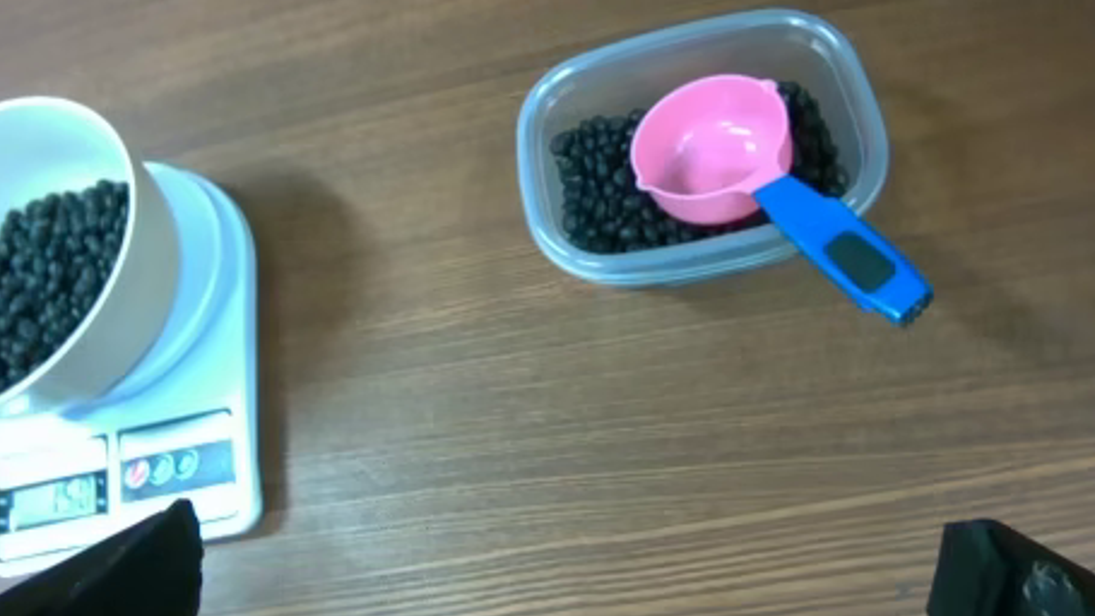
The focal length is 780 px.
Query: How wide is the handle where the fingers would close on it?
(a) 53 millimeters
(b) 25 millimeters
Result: (b) 25 millimeters
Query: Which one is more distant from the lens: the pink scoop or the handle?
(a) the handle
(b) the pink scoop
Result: (b) the pink scoop
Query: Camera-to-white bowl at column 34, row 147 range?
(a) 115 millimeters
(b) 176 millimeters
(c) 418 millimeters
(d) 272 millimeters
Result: (c) 418 millimeters
